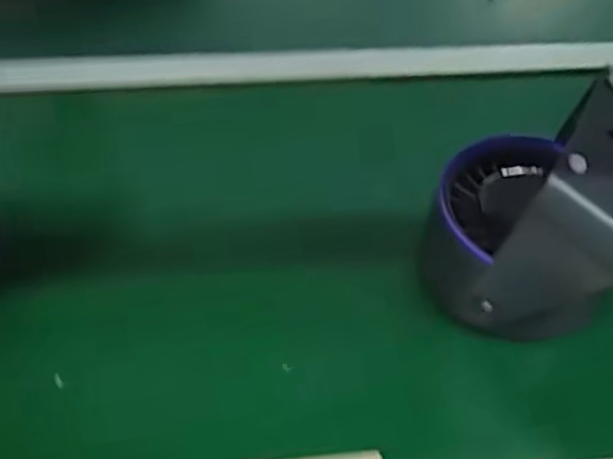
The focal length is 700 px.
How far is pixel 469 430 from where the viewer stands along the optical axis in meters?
0.59

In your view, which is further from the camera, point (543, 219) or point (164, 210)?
point (164, 210)

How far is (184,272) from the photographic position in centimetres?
67.5

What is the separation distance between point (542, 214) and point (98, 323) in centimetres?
42.0

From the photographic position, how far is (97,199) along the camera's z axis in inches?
26.25

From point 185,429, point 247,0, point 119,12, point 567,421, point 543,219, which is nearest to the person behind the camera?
point 543,219

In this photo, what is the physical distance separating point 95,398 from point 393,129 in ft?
1.20

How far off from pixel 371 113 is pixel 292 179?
0.10m

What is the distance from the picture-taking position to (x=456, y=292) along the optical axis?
483mm

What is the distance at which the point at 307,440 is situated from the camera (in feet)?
2.10

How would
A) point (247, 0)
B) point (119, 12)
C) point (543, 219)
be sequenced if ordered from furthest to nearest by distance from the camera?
point (247, 0) → point (119, 12) → point (543, 219)

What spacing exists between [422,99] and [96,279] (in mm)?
343

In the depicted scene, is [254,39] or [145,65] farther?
[254,39]

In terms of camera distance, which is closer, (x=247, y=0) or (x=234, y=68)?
(x=234, y=68)

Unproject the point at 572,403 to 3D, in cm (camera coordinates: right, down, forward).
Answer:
(20.6, 13.6, 53.0)

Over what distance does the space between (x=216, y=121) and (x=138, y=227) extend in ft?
0.42

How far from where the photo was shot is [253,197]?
0.69 metres

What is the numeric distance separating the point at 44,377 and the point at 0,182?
0.589 ft

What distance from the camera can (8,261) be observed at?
0.62 metres

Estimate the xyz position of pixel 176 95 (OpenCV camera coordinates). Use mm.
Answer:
(-125, -127, 684)

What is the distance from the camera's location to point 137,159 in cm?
67.9

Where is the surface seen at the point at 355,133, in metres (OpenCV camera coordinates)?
(0.045, -0.088, 0.665)

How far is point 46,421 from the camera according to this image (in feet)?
1.96
